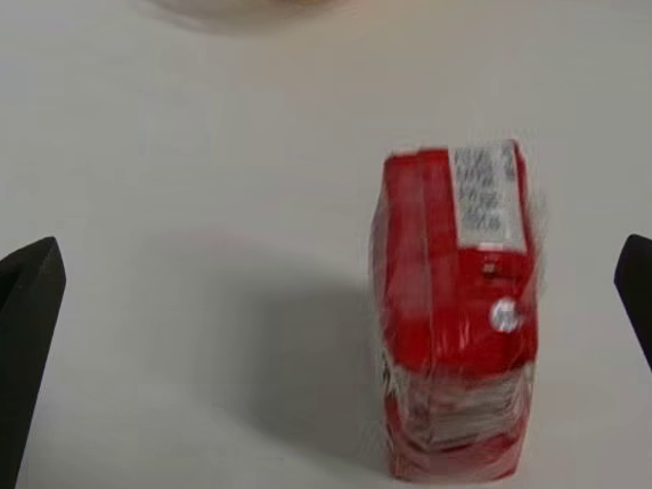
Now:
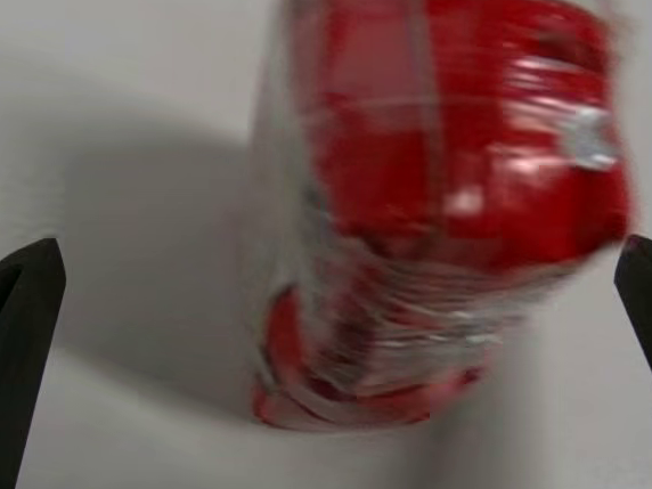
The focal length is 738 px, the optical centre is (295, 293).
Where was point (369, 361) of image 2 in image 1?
[432, 428]
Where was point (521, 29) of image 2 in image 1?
[476, 267]
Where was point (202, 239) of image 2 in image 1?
[354, 358]
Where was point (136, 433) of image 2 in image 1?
[315, 486]
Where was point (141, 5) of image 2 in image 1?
[309, 203]
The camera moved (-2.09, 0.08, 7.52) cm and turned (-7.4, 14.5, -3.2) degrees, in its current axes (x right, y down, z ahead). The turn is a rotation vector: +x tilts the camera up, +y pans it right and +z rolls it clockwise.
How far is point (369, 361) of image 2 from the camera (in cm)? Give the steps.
Same point in image 1: (432, 428)
Lens distortion: small
With the camera's turn undone = (432, 428) rotated by (7.4, -14.5, 3.2) degrees = (238, 332)
Parallax in x = 238 - 369 = -131 px
Pixels from centre = 238 - 295 = -57 px
Depth = (focal length * move right - pixels from centre * move ahead) / parallax = (738 * (-2.09) - (-57) * 7.52) / (-131) = (-1542.42 - (-428.64)) / (-131) = -1113.78 / (-131) = 8.5 cm
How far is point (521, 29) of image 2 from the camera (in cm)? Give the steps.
Same point in image 1: (476, 267)
Lens distortion: small
With the camera's turn undone = (476, 267) rotated by (7.4, -14.5, 3.2) degrees = (290, 177)
Parallax in x = 290 - 521 = -231 px
Pixels from centre = 290 - 295 = -5 px
Depth = (focal length * move right - pixels from centre * move ahead) / parallax = (738 * (-2.09) - (-5) * 7.52) / (-231) = (-1542.42 - (-37.6)) / (-231) = -1504.82 / (-231) = 6.5 cm
